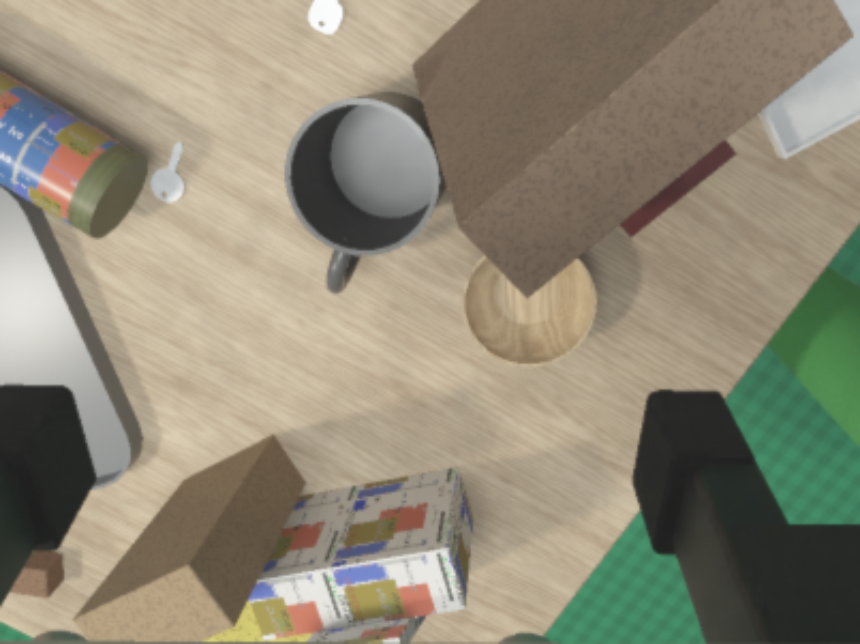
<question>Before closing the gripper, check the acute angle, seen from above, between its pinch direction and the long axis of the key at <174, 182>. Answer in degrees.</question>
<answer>87</answer>
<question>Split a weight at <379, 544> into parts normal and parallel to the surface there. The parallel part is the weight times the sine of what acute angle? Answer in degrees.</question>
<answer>90</answer>
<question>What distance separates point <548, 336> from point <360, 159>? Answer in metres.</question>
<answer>0.166</answer>
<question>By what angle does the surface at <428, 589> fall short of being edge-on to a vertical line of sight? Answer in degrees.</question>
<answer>90</answer>
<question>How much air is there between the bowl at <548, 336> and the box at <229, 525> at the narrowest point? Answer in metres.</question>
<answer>0.169</answer>
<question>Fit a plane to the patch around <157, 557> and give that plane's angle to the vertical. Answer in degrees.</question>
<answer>0</answer>
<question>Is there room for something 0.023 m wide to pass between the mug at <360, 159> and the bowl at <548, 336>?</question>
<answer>yep</answer>
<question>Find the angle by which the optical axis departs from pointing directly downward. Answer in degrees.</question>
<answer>19</answer>
